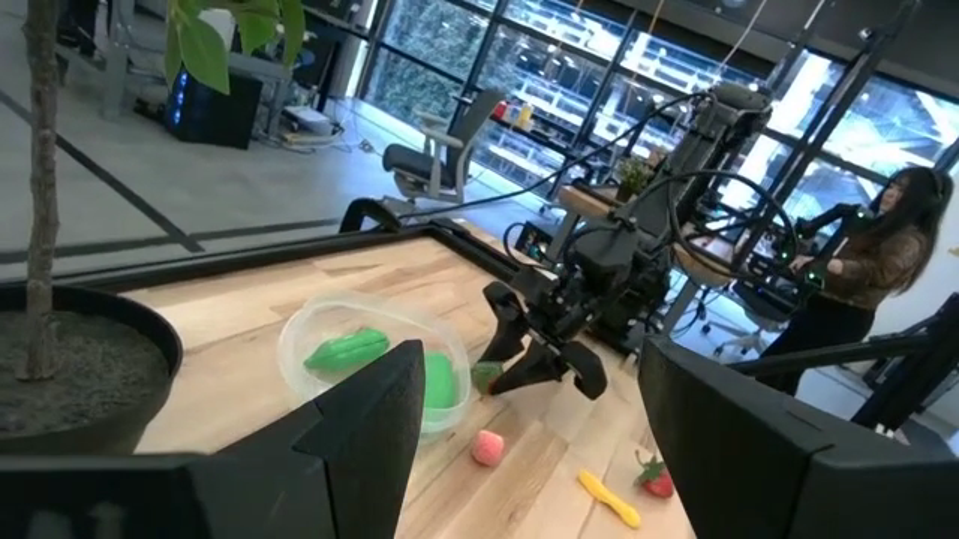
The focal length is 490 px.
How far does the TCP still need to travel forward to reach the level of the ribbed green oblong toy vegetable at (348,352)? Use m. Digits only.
0.305
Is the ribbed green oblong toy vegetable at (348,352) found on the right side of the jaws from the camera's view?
no
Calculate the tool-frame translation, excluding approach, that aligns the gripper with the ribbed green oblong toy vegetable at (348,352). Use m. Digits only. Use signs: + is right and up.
(-0.138, -0.168)
